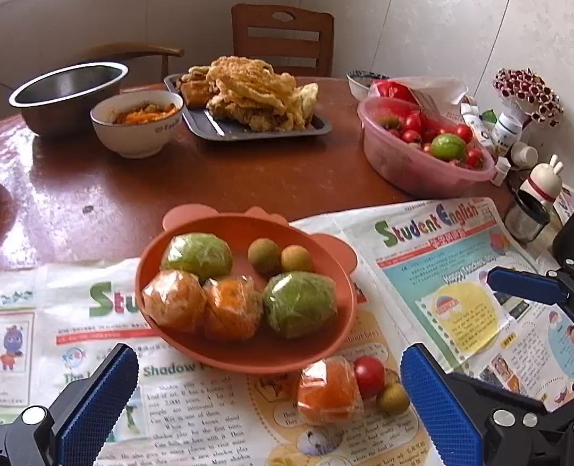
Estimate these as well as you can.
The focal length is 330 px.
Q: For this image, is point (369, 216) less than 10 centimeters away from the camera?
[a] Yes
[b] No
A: [b]
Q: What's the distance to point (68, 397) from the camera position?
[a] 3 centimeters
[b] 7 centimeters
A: [b]
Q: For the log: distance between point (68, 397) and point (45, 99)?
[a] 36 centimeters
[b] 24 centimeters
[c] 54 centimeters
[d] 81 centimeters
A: [c]
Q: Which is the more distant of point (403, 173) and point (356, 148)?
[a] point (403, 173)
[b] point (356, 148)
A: [b]
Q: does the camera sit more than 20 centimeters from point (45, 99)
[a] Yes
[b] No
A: [a]
